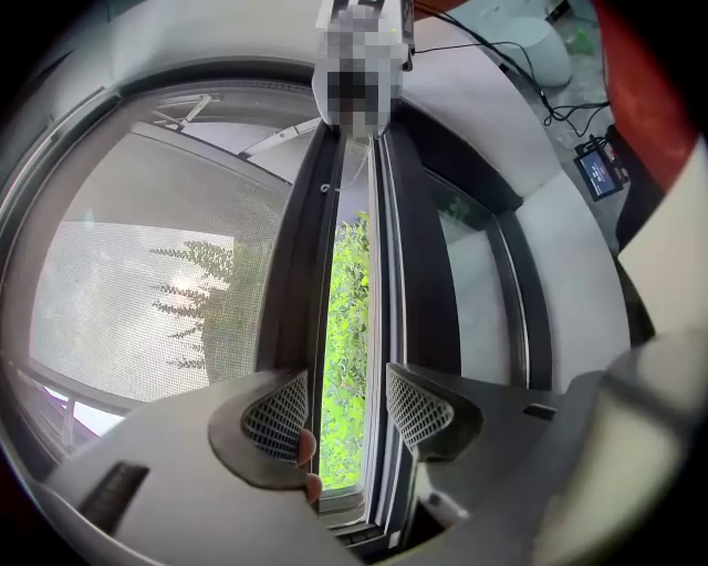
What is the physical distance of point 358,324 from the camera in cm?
49.0

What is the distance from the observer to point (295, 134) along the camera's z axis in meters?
0.334

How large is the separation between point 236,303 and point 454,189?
2.461 ft

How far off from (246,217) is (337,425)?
702 mm

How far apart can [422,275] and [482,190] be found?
0.626 meters

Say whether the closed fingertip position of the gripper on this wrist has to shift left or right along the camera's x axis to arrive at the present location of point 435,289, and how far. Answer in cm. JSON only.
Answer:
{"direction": "right", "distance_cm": 7.7}

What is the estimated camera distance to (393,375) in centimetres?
10.2

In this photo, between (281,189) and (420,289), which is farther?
(281,189)

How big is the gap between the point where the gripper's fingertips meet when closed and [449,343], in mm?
103

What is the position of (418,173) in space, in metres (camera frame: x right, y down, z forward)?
(0.111, -0.180, 0.237)

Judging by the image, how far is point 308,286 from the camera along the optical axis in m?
0.124

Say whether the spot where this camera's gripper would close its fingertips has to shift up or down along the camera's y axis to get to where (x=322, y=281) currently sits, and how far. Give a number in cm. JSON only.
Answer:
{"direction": "up", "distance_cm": 5.4}

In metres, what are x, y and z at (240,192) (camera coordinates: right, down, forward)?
(-0.324, -0.261, 0.405)

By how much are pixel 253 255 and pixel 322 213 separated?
0.344 m

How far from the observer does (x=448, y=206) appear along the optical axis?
56.5 centimetres

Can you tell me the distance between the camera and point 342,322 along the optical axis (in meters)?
0.576

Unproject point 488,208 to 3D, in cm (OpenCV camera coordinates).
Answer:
(57.1, -30.7, 55.1)

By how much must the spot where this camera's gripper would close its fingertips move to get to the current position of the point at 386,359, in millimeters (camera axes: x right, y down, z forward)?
(23, 15, 27)

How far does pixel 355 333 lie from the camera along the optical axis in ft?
1.639

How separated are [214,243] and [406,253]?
44.0 cm

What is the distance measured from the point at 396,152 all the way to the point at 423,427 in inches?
12.81

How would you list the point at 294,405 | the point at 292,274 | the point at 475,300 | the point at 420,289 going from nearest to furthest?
1. the point at 294,405
2. the point at 292,274
3. the point at 420,289
4. the point at 475,300

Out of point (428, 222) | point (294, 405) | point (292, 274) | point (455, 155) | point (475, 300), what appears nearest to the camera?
point (294, 405)

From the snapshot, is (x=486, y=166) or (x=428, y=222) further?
(x=486, y=166)

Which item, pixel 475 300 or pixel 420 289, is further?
pixel 475 300

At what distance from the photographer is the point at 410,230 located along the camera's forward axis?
16.5cm

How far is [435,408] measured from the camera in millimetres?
66
